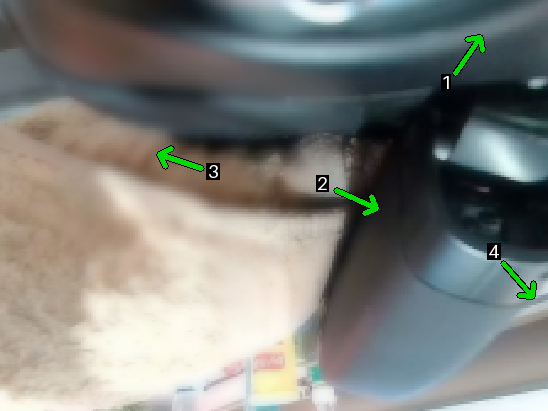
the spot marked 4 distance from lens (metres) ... 0.060
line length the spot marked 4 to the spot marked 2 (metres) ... 0.035
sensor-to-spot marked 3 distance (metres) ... 0.076
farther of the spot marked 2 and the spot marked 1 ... spot marked 2
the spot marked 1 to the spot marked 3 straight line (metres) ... 0.061
